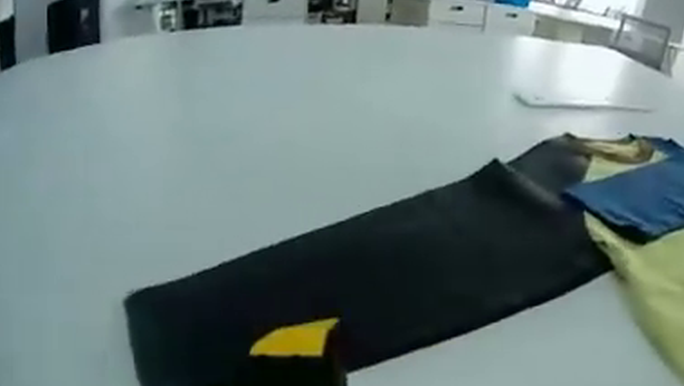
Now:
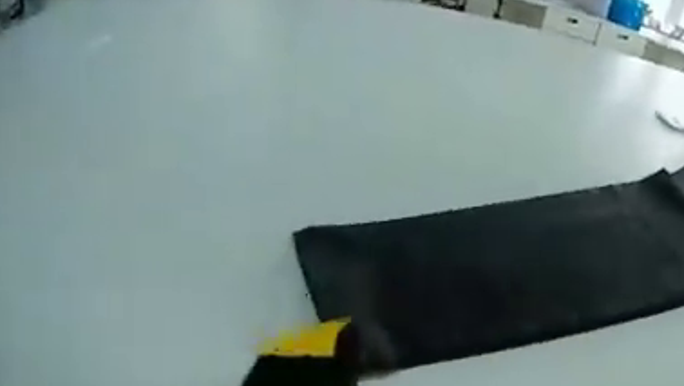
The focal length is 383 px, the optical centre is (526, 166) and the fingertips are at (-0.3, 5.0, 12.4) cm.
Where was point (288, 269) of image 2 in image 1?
[120, 338]
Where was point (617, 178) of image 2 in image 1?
[451, 176]
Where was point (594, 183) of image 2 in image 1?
[428, 186]
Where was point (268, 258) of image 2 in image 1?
[106, 329]
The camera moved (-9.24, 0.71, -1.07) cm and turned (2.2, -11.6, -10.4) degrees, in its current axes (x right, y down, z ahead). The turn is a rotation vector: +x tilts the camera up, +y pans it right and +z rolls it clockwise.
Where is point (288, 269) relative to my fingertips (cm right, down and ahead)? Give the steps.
Match in image 1: (120, 338)
Lens distortion: too large to triangulate
Depth by eye ≈ 15.6 cm
Right of the camera ≈ -11.6 cm
Down from the camera ≈ 5.0 cm
Offset = (right, down, depth) − fingertips = (-11.6, 5.0, 15.6) − (-0.3, 5.0, 12.4) = (-11.3, 0.0, 3.2) cm
Between the fingers? no
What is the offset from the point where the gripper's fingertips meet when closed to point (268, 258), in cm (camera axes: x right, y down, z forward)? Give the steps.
Match in image 1: (106, 329)
Lens distortion: too large to triangulate
Depth by eye ≈ 15.6 cm
Right of the camera ≈ -12.9 cm
Down from the camera ≈ 4.6 cm
Offset = (right, down, depth) − fingertips = (-12.9, 4.6, 15.6) − (-0.3, 5.0, 12.4) = (-12.6, -0.4, 3.2) cm
Between the fingers? no
